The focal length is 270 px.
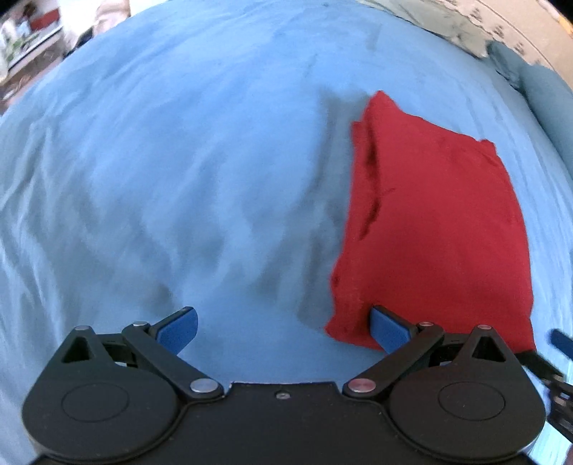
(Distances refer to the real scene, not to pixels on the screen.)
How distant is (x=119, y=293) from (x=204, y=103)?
0.628ft

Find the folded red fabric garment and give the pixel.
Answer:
(433,229)

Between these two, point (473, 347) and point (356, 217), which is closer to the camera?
point (473, 347)

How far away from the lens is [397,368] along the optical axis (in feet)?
0.218

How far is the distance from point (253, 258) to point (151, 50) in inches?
12.89

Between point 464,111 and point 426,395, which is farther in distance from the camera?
point 464,111

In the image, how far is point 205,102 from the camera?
0.224m

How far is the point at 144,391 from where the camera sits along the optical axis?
52 mm

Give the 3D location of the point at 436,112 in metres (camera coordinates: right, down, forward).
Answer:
(0.227, -0.204, 0.311)

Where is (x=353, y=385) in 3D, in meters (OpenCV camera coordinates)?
(0.018, 0.036, 0.060)

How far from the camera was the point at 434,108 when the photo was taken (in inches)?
12.37

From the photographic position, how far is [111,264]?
148mm

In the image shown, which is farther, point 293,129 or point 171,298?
point 293,129

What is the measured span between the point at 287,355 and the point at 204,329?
52 millimetres

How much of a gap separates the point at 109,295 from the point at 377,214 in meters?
0.189

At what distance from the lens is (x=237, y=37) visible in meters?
0.294

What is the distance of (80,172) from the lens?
16.6 cm

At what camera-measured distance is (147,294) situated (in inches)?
5.81

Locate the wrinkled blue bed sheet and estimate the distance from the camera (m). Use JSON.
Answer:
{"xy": [178, 178], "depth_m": 0.184}
